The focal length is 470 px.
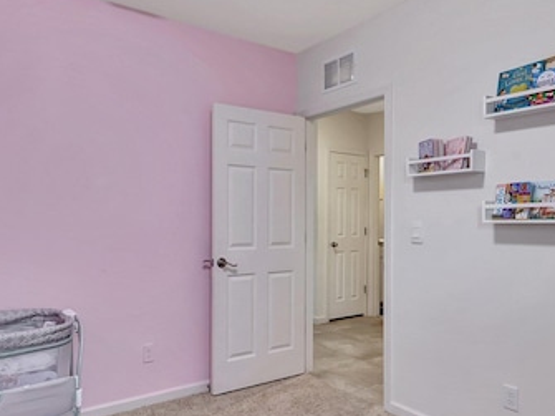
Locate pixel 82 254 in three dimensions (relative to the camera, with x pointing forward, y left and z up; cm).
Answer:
(273, 117, -28)

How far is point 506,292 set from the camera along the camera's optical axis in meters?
2.36

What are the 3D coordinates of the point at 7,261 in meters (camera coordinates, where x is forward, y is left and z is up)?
(2.48, 1.47, -0.29)

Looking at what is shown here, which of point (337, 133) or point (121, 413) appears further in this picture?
point (337, 133)

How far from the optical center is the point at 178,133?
3.15m

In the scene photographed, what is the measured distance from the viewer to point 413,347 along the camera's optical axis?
280 cm

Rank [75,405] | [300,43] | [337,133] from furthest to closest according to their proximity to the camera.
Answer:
[337,133], [300,43], [75,405]

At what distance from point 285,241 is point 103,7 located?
1.95 m

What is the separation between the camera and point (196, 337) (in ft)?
10.5

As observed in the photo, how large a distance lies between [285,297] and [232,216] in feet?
2.51

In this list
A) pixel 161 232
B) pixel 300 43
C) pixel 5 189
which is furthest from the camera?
pixel 300 43

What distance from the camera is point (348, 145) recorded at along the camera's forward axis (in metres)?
5.80

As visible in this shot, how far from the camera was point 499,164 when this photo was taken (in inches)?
94.8

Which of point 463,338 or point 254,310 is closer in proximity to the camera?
point 463,338

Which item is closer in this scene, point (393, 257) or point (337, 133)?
point (393, 257)

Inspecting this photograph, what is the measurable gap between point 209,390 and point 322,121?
3.36m

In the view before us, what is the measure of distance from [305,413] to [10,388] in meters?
1.70

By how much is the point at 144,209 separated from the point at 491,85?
6.89 feet

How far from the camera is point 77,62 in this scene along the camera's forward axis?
109 inches

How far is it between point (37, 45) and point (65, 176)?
74 cm

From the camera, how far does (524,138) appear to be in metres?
2.31

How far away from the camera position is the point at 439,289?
266 centimetres

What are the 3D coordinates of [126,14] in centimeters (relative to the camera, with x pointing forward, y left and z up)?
(297, 95, 120)
